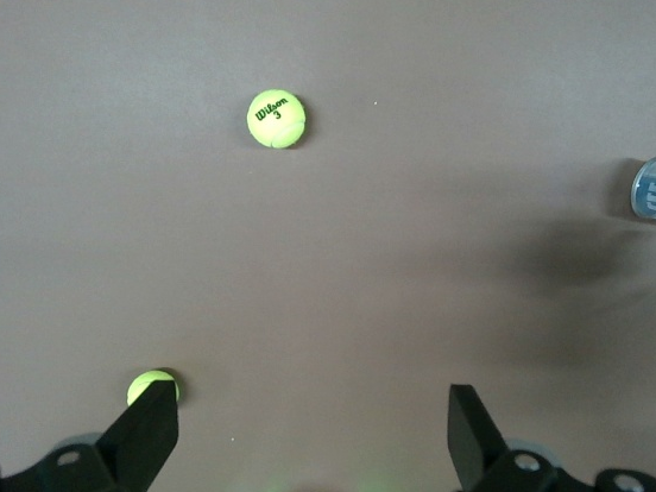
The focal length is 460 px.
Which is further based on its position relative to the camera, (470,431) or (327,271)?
(327,271)

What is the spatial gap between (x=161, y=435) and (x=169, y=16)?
564 mm

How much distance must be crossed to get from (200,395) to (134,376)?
3.96 inches

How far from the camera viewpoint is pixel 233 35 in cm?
56.7

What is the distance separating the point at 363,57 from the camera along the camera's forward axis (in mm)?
563

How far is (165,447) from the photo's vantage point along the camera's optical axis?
0.482 ft

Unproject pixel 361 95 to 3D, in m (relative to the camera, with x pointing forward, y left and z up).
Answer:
(0.574, -0.043, 0.189)

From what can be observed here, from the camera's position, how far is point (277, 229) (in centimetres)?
62.4

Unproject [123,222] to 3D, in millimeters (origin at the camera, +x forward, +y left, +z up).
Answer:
(635, 280, 32)

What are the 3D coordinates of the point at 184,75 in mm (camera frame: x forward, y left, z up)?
(583, 181, 216)

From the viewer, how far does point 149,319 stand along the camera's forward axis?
2.191 feet

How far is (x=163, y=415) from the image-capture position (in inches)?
5.66

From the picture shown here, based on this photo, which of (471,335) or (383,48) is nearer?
(383,48)

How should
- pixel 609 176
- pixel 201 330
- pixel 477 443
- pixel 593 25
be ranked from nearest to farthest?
pixel 477 443, pixel 593 25, pixel 609 176, pixel 201 330

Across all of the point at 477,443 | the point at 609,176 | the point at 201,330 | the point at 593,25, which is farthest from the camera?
the point at 201,330

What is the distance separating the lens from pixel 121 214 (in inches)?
24.90

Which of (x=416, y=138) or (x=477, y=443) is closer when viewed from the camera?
(x=477, y=443)

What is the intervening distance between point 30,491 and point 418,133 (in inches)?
21.58

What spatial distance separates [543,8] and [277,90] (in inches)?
13.24

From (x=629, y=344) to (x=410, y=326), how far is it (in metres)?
0.310

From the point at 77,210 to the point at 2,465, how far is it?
442 mm

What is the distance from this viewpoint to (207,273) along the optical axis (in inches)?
25.41

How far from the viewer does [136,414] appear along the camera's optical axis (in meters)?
0.128
